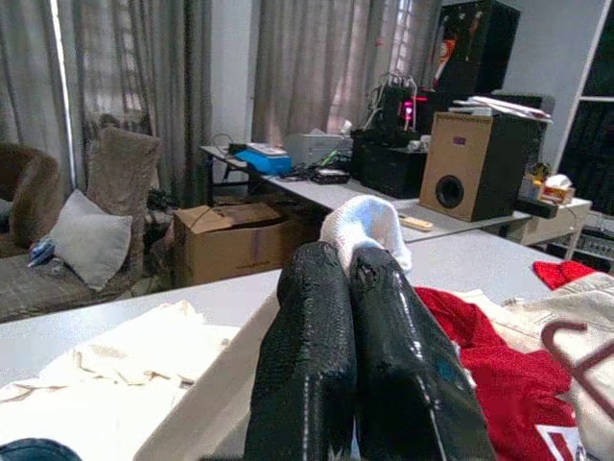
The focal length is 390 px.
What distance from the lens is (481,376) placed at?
0.442m

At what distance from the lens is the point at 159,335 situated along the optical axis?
53.8 centimetres

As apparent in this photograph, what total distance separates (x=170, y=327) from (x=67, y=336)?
143 millimetres

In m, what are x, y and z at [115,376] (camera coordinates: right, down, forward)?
(-0.233, 0.174, 0.465)

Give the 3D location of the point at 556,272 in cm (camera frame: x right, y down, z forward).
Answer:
(58.1, 9.5, 91.3)

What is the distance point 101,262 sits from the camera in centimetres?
120.0

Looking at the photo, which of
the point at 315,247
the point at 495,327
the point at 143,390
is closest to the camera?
the point at 315,247

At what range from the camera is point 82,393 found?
441mm

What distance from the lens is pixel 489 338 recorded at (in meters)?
0.551

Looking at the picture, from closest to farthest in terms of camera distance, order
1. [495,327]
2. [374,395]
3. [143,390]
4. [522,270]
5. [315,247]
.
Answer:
[374,395] → [315,247] → [143,390] → [495,327] → [522,270]

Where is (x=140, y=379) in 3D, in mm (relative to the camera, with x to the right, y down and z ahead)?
(-203, 177, 466)

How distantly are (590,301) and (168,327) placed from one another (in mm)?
674

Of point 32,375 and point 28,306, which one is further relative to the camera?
point 28,306

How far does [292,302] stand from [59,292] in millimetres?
1298

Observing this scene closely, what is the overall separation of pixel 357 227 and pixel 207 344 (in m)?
0.499

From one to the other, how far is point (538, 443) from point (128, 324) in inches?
20.29

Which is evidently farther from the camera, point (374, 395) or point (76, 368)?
point (76, 368)

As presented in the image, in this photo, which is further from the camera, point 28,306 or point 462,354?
point 28,306

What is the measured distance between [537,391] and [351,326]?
0.450 metres

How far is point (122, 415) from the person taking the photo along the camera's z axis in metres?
0.417

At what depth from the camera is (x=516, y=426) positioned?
0.402 metres

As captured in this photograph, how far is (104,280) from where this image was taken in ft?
3.992

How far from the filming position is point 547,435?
394 mm
